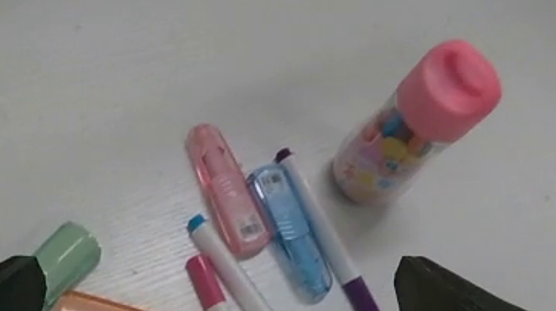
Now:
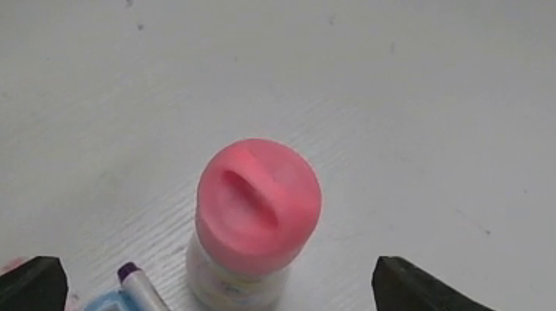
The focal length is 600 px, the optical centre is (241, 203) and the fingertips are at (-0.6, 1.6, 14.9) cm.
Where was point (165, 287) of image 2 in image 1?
[310, 175]
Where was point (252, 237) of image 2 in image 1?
[458, 100]
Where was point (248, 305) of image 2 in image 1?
[383, 190]
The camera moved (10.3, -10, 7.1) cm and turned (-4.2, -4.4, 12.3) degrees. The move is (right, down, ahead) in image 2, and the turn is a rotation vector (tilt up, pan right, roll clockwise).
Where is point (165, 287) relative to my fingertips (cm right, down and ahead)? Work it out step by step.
Same point in image 1: (310, 175)
Lens distortion: small
Corrected for the turn = (310, 175) rotated by (4.2, 4.4, -12.3) degrees = (345, 111)
Disparity in x = 345 - 165 = 180 px
Pixels from centre = 345 - 241 = 104 px
Depth = (focal length * move right - pixels from centre * move ahead) / disparity = (600 * 10.3 - 104 * 7.1) / 180 = (6180 - 738.4) / 180 = 5441.6 / 180 = 30.2 cm
Right of the camera = (x - centre x) * depth / focal length = (165 - 241) * 30.2 / 600 = -3.8 cm
Down from the camera = (y - centre y) * depth / focal length = (287 - 203) * 30.2 / 600 = 4.2 cm
Offset = (right, down, depth) - fingertips = (-3.8, 4.2, 30.2) - (-0.6, 1.6, 14.9) = (-3.2, 2.6, 15.3) cm
Between the fingers? no
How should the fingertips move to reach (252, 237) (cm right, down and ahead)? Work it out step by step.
Same point in image 1: (458, 100)
Lens distortion: small
Corrected for the turn = (458, 100) rotated by (4.2, 4.4, -12.3) degrees = (482, -1)
Disparity in y = -1 - 237 = -238 px
Pixels from centre = -1 - 203 = -204 px
Depth = (focal length * move down - pixels from centre * move ahead) / disparity = (600 * (-10) - (-204) * 7.1) / (-238) = (-6000 - (-1448.4)) / (-238) = -4551.6 / (-238) = 19.1 cm
Right of the camera = (x - centre x) * depth / focal length = (252 - 241) * 19.1 / 600 = 0.4 cm
Down from the camera = (y - centre y) * depth / focal length = (237 - 203) * 19.1 / 600 = 1.1 cm
Offset = (right, down, depth) - fingertips = (0.4, 1.1, 19.1) - (-0.6, 1.6, 14.9) = (1.0, -0.5, 4.2) cm
Between the fingers? no
